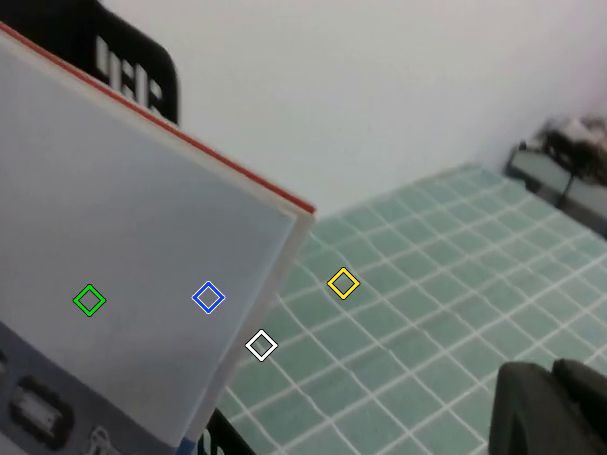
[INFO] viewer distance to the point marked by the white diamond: 56.5 centimeters
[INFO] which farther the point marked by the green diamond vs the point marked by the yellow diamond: The point marked by the yellow diamond
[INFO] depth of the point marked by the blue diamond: 23.0 centimeters
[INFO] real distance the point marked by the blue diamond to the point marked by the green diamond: 5.4 centimeters
